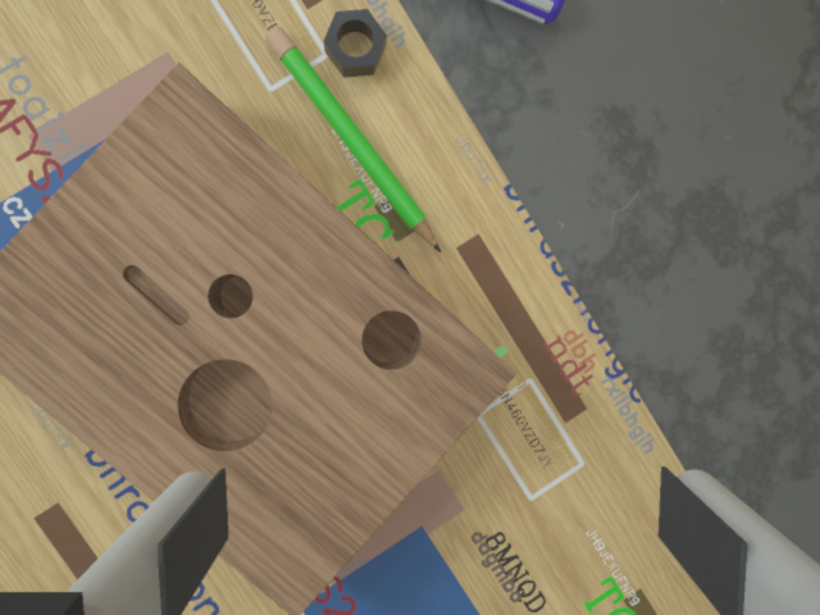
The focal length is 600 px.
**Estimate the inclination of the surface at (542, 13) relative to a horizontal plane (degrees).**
67

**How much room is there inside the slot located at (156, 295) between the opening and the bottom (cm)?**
0.5

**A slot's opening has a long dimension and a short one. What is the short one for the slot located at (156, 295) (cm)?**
0.7

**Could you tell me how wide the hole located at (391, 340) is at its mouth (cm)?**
2.4

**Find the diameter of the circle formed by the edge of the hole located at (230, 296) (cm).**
1.8

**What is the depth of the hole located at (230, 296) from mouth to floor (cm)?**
2.3

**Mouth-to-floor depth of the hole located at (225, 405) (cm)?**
1.7

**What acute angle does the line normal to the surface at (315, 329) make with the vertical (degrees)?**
0

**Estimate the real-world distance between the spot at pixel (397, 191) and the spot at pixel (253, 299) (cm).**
8.9

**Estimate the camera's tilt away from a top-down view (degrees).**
5

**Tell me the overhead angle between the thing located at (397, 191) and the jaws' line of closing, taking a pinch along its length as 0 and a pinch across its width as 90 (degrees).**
53

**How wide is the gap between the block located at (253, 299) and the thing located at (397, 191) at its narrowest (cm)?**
2.0

